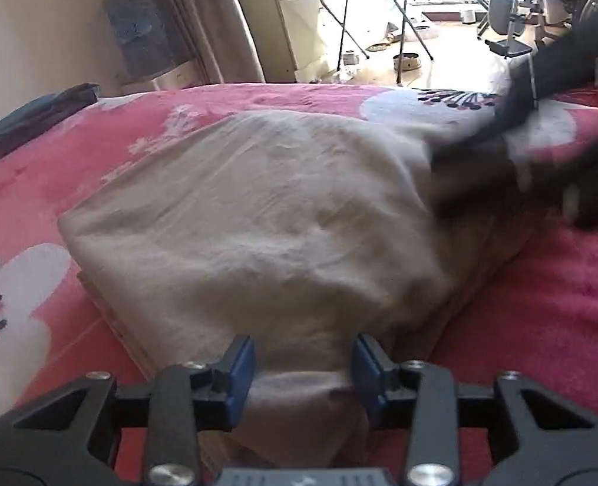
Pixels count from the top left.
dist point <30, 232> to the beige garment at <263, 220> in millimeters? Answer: Approximately 300 mm.
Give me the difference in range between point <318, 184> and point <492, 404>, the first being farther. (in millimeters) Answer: Approximately 131 mm.
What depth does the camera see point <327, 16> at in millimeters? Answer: Approximately 2010 mm.
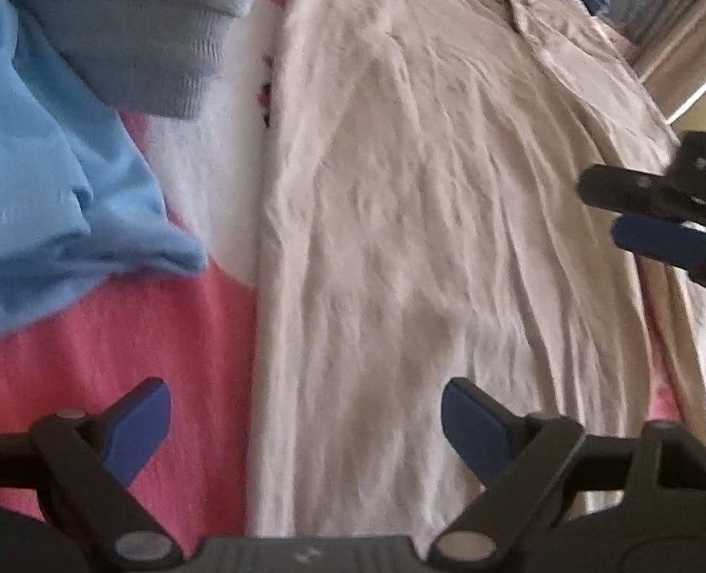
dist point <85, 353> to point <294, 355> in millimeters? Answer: Approximately 76 mm.
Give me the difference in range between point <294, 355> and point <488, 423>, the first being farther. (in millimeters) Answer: Approximately 85 mm.
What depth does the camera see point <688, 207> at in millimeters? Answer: Approximately 144 mm.
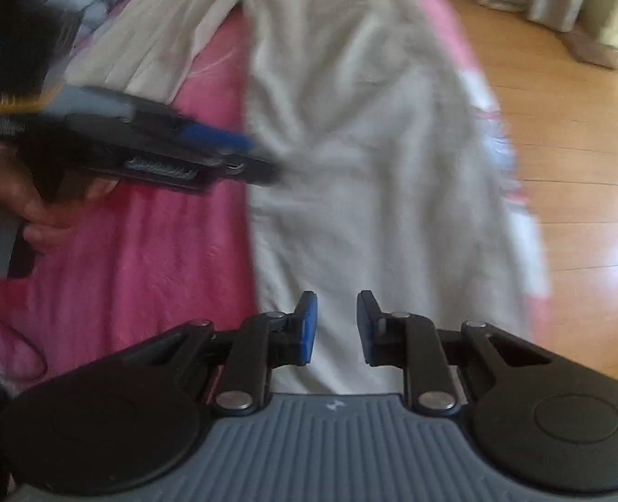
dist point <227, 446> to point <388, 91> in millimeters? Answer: Approximately 361 mm.
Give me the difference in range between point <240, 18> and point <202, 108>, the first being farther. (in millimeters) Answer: Approximately 64 mm.
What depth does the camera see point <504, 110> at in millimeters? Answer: Approximately 907 mm.
